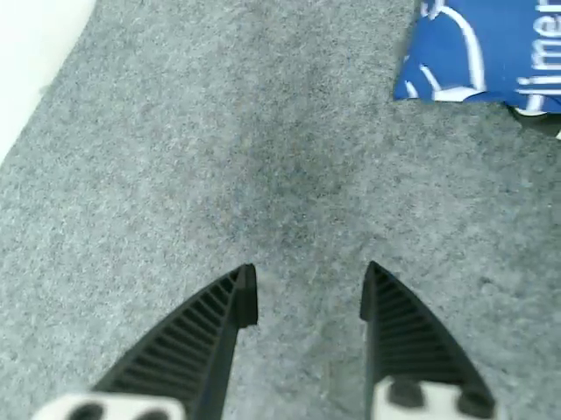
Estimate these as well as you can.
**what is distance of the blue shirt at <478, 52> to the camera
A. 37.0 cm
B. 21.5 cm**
B. 21.5 cm

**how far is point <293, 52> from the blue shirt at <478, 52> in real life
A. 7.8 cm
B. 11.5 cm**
B. 11.5 cm

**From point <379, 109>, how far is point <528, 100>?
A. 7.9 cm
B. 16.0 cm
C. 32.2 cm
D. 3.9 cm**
A. 7.9 cm

